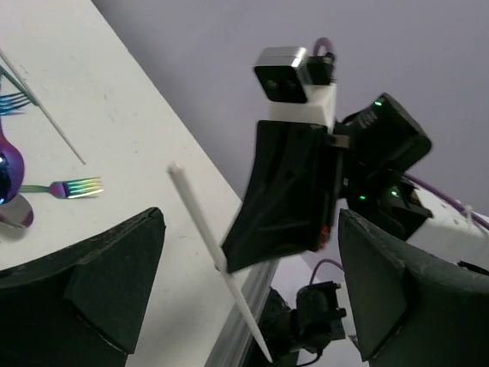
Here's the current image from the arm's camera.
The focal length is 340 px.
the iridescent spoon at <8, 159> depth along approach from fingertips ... 16 cm
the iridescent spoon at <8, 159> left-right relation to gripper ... left
